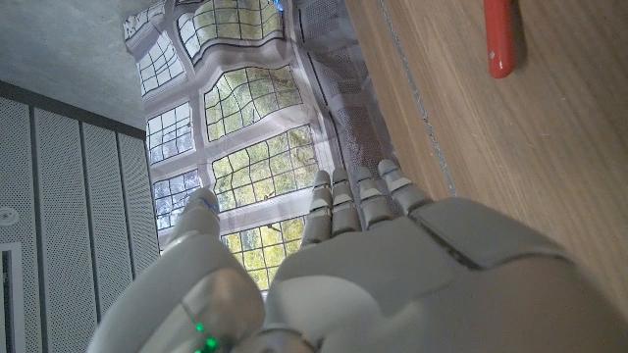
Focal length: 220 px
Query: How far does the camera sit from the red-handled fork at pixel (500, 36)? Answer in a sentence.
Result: The red-handled fork at pixel (500, 36) sits 15.4 centimeters from the camera.
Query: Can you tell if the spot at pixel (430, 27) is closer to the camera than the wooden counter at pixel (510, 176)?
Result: No.
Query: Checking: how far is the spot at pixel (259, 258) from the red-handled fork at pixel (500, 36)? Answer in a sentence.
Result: The segment joining the spot at pixel (259, 258) and the red-handled fork at pixel (500, 36) has a length of 61.8 centimeters.
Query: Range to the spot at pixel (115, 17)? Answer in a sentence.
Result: The distance between the lens and the spot at pixel (115, 17) is 91.2 centimeters.
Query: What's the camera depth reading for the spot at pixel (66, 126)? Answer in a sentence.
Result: The distance between the lens and the spot at pixel (66, 126) is 120.5 centimeters.
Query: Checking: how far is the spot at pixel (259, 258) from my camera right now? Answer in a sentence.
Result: The scene depth at the spot at pixel (259, 258) is 62.2 centimeters.
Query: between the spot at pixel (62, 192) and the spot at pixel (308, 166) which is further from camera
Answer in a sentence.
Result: For the spot at pixel (62, 192) versus the spot at pixel (308, 166), the deeper object is the spot at pixel (62, 192).
